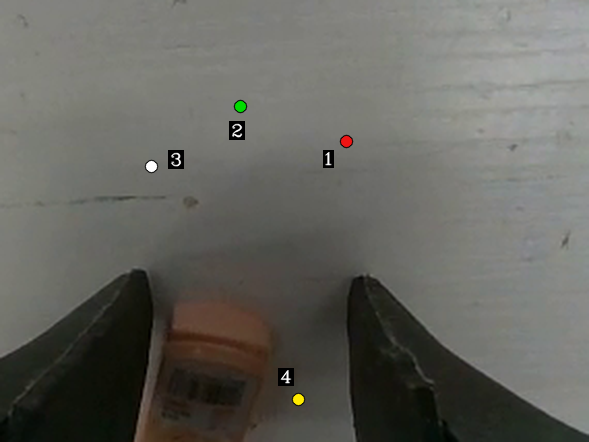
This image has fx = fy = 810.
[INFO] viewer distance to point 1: 13.7 centimetres
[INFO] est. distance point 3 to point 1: 3.4 centimetres
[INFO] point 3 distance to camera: 14.0 centimetres
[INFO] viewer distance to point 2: 13.5 centimetres
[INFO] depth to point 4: 15.9 centimetres
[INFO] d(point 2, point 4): 6.0 centimetres
